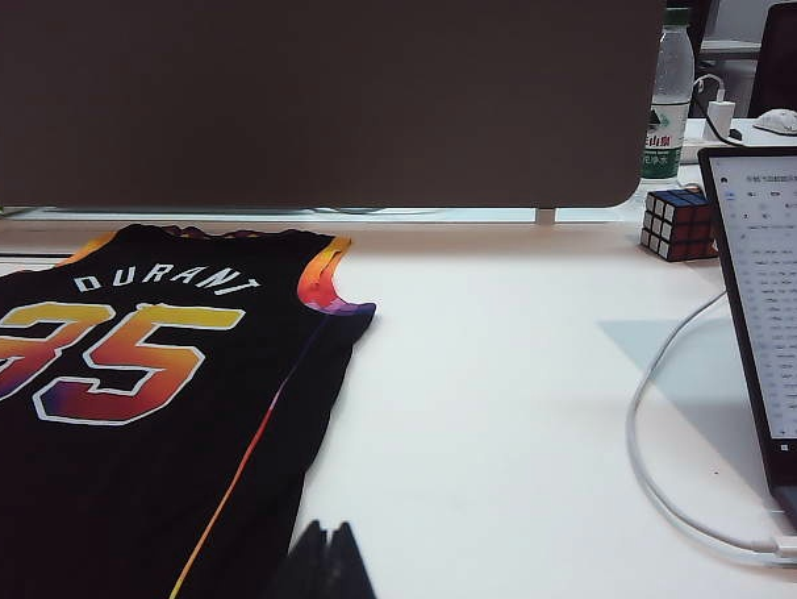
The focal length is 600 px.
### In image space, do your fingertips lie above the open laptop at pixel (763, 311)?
No.

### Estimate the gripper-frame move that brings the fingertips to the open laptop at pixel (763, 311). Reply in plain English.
In gripper coordinates, the offset from the fingertips to the open laptop at pixel (763, 311) is 219 mm right, 98 mm down and 239 mm forward.

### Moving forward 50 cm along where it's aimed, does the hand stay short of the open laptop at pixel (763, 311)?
No.

